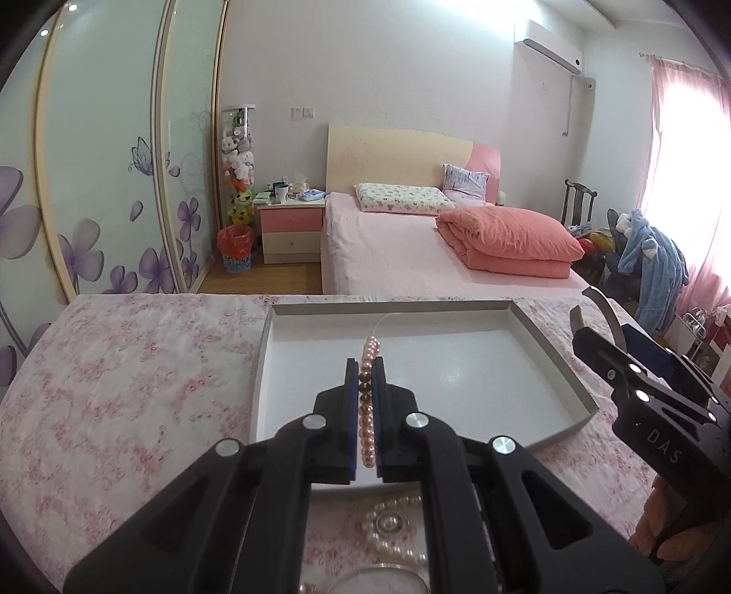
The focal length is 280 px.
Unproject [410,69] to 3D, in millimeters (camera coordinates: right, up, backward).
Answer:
(360, 1793, -1643)

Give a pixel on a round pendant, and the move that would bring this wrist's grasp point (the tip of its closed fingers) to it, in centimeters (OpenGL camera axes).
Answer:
[393,526], offset (2.1, -12.7, -1.9)

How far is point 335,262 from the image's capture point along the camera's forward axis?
121.9 cm

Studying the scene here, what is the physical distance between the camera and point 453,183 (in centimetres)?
202.3

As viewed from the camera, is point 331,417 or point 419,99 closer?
point 331,417

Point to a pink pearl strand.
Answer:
(367, 398)

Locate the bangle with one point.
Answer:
(608, 311)

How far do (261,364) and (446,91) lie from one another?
2.441 metres

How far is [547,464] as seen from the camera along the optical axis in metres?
0.188

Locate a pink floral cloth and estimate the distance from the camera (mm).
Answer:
[128, 375], 225 mm

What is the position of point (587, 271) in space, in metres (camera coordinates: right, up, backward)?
(1.917, 0.231, -1.850)

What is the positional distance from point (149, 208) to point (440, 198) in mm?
1829

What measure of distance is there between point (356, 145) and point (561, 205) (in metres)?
2.348

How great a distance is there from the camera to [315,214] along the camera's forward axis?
1840mm

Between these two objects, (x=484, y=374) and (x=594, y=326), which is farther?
(x=594, y=326)

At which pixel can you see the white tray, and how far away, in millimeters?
(558, 363), 269 millimeters

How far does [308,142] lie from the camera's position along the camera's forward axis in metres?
1.883

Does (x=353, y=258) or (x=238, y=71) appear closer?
(x=353, y=258)

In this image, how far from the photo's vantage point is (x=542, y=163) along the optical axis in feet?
7.174

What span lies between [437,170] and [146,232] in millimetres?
2079

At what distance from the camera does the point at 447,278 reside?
44.41 inches

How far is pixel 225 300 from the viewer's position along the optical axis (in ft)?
1.195
